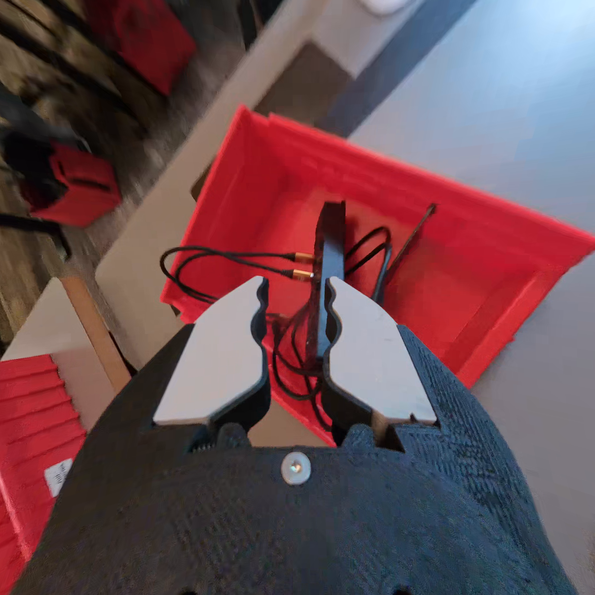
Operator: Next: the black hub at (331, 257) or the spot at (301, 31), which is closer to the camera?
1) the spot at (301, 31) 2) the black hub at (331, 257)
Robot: 2
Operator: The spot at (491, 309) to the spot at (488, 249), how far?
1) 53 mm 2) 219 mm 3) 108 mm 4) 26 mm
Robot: 1
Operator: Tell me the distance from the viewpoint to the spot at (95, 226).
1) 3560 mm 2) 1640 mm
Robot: 2
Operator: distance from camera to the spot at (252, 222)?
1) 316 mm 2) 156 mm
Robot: 1
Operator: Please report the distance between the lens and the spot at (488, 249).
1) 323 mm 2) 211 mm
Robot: 2
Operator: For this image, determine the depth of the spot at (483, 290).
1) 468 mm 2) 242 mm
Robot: 2
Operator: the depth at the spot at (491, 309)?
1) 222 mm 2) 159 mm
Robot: 1
